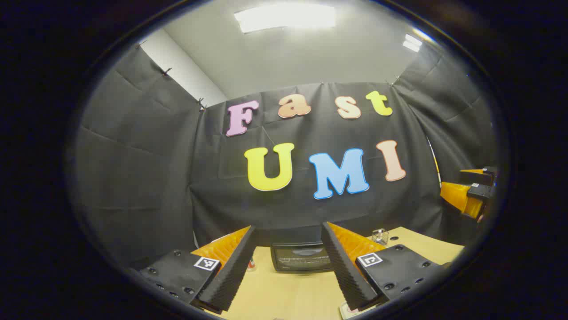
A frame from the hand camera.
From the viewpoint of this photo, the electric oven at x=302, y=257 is 18.0 inches away.
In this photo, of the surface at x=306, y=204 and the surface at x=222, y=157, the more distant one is the surface at x=222, y=157.
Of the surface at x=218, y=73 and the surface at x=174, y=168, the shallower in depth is the surface at x=174, y=168.
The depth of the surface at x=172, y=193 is 30.8 inches.
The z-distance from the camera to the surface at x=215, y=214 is 36.4 inches.
